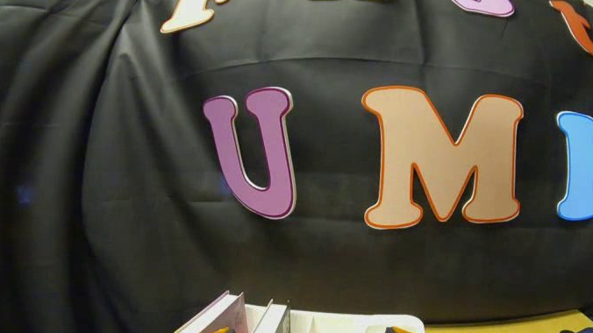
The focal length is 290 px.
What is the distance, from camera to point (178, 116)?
64.5 cm

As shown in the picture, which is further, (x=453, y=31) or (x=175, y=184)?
(x=175, y=184)

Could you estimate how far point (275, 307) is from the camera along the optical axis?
336 mm

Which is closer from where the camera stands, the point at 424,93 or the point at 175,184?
the point at 424,93

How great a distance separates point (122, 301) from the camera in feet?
1.937

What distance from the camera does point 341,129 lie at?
542mm

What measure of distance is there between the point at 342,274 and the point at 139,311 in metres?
0.592

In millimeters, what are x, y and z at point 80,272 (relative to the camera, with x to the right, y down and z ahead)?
(-581, 278, 527)

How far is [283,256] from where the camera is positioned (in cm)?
60.1

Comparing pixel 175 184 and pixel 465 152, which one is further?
pixel 175 184

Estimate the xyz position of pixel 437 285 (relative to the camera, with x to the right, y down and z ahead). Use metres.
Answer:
(0.311, 0.286, 0.508)

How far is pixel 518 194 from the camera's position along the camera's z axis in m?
0.448

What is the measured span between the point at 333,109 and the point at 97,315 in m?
0.851

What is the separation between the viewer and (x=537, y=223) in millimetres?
436

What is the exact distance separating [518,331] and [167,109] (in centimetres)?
110.0

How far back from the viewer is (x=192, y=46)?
0.633 m

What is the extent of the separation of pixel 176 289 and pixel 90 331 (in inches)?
12.66

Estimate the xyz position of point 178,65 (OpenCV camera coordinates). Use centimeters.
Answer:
(-30.2, -30.8, 64.1)

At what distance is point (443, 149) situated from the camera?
0.484 metres

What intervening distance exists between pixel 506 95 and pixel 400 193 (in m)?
0.346

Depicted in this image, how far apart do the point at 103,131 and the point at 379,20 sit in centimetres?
71.9
